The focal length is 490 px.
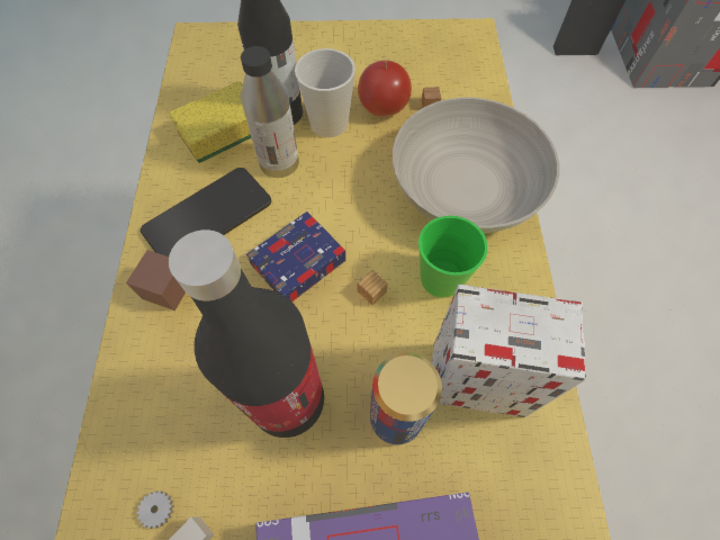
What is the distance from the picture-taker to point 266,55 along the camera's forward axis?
0.49 m

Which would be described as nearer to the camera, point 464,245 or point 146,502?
point 146,502

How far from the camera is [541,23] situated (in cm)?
178.8

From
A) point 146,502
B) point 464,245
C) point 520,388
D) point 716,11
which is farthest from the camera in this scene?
point 716,11

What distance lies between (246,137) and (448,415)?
0.43 m

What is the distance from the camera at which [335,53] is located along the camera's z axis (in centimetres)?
60.3

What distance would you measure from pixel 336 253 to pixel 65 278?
1.09 meters

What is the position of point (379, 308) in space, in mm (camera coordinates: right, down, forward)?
(22, 43, 541)

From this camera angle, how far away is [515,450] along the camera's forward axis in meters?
0.47

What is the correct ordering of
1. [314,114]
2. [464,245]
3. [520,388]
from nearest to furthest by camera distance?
[520,388]
[464,245]
[314,114]

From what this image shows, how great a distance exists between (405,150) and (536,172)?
16.2cm

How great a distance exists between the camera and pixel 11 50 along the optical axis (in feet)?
5.66

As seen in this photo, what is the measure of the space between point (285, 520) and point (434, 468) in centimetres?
14.8

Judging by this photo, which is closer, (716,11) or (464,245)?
(464,245)

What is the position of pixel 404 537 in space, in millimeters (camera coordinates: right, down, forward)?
(37, 222, 403)

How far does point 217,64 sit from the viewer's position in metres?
0.72

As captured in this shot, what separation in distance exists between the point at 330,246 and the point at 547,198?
0.25m

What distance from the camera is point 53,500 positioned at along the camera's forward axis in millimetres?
1063

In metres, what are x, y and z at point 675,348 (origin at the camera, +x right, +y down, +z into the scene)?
(0.792, 0.196, 1.219)

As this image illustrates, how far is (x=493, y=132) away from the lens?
629mm

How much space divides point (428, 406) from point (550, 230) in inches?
45.30

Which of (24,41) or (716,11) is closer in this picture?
(716,11)

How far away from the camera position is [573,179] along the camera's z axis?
1.46 meters
